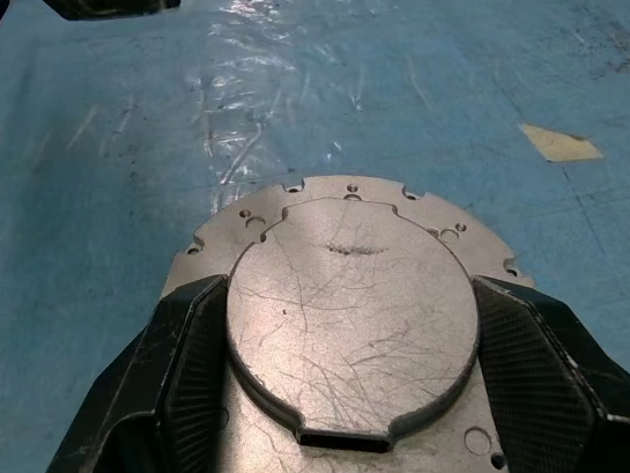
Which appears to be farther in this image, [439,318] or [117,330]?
[117,330]

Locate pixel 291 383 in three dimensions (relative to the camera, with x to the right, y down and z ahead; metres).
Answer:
(-0.004, 0.026, 0.081)

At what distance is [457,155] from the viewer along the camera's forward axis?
0.593 ft

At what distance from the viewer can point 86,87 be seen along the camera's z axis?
224 millimetres

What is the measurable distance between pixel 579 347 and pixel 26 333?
14.9cm

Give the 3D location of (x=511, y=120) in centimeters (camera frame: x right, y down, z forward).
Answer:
(8.2, -4.8, 19.4)

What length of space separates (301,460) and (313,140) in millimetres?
139

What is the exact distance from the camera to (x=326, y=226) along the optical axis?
0.353 ft

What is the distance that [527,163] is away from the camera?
0.178 metres

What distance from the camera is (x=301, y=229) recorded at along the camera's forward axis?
4.21 inches

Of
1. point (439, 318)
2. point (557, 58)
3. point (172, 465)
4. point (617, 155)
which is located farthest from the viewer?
point (557, 58)

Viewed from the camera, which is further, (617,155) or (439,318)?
(617,155)

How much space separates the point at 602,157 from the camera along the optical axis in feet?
0.584

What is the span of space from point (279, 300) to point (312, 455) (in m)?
0.030

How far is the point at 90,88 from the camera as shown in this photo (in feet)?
0.734

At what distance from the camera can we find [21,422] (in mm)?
122

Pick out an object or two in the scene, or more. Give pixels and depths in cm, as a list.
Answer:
- lid (351,298): 9.4 cm
